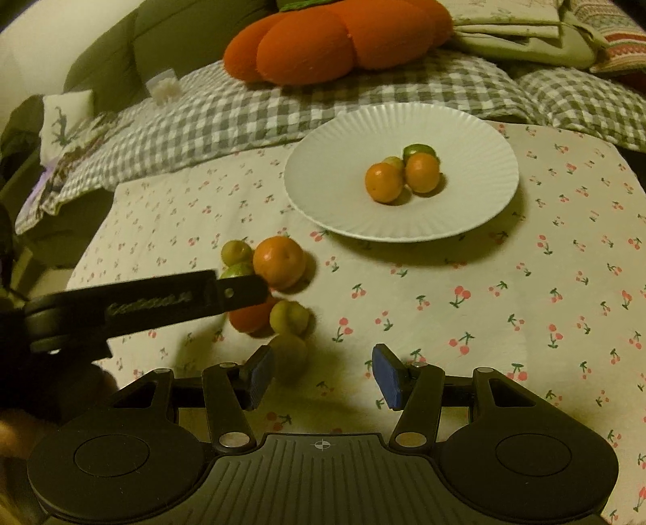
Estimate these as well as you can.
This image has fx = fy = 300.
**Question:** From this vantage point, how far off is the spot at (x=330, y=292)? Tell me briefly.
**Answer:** Roughly 22.9 cm.

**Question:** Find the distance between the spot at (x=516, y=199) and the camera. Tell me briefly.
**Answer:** Maybe 23.0 cm.

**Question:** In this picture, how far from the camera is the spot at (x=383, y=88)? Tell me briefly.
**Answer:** 32.2 cm from the camera.

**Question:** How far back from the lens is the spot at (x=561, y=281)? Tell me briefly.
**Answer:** Estimated at 17.7 cm.

